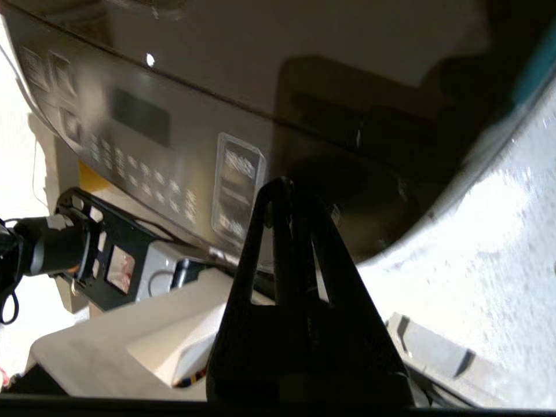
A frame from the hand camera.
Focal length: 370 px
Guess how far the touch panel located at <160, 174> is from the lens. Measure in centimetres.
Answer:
15.8 cm
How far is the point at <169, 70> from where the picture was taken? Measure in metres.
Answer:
0.131 m
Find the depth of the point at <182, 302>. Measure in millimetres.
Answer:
366 mm
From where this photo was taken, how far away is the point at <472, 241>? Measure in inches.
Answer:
11.7 in
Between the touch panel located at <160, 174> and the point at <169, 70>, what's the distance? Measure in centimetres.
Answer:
4.5 cm
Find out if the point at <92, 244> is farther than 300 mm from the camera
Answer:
yep
